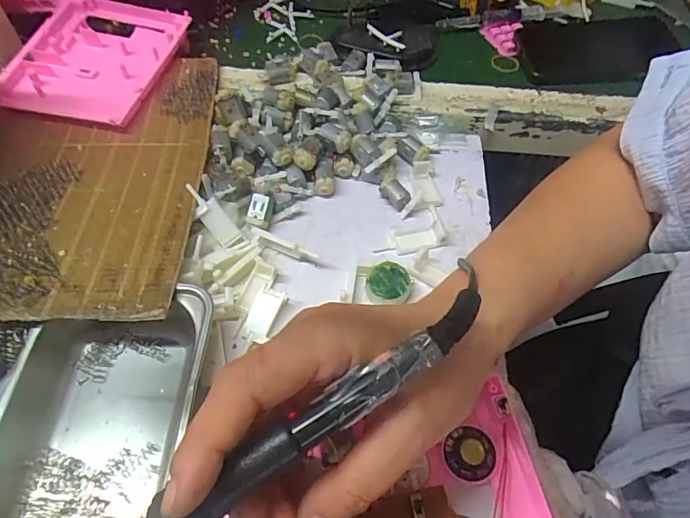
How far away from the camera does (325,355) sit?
0.551 feet

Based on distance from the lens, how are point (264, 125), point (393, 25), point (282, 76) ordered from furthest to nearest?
1. point (393, 25)
2. point (282, 76)
3. point (264, 125)

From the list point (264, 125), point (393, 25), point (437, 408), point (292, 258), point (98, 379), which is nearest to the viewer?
point (437, 408)

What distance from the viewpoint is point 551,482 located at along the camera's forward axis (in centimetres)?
25.3

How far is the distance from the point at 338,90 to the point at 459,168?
5.19 inches

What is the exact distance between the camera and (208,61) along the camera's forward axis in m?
0.453

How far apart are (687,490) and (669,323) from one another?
3.37 inches

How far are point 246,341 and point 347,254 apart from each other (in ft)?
0.342

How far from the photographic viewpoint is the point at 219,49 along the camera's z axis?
0.505 metres

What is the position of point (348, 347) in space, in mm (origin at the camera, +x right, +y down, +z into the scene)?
(1, 33, 171)

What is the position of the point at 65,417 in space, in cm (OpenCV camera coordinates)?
(-17.6, 10.0, 29.4)

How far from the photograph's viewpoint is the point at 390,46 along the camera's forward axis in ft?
1.619

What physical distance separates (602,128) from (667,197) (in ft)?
0.650

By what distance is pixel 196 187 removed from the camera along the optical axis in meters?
0.366

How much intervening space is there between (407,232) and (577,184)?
0.437ft

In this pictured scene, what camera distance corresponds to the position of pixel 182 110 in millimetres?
414

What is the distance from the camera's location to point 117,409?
297 millimetres

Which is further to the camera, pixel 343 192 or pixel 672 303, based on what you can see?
pixel 343 192

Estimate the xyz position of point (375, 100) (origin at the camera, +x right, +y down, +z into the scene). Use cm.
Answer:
(2.8, -14.7, 43.4)

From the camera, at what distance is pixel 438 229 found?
1.220 ft

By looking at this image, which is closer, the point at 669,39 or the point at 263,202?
the point at 263,202

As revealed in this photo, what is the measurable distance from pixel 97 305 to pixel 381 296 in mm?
186

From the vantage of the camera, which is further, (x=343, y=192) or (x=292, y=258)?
(x=343, y=192)
